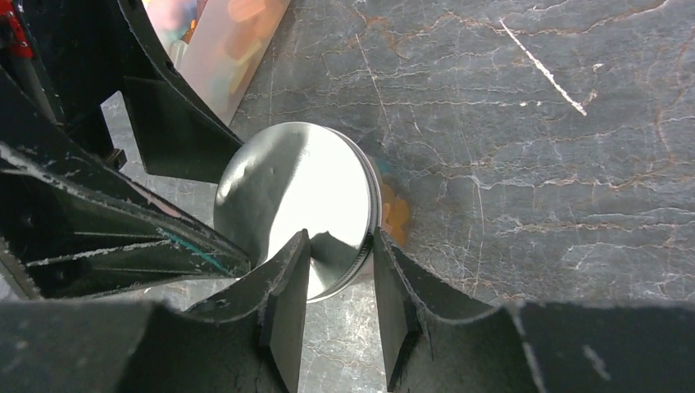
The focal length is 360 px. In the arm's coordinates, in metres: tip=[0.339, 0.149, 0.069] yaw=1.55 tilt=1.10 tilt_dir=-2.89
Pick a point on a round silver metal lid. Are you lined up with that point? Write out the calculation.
Round silver metal lid: at (297, 183)
Spot straight below the gripper: (342, 237)
Gap right in the image ≈ -0.018 m
Gap up in the image ≈ 0.024 m
Image right, in the arm's axes = (cos(yaw), sin(yaw)) = (cos(1.55), sin(1.55)) = (0.021, 1.000)
Image up, in the arm's axes = (-sin(yaw), cos(yaw)) = (-1.000, 0.021)
Move = gap right × image right + gap up × image up = -0.018 × (0.021, 1.000) + 0.024 × (-1.000, 0.021) = (-0.024, -0.017) m
New position = tip + move = (0.339, 0.149) + (-0.024, -0.017) = (0.315, 0.132) m
Length of the move = √((-0.024)² + (-0.017)²) = 0.029 m
Lined up (within 0.02 m)? 0.029 ≥ 0.02, so no
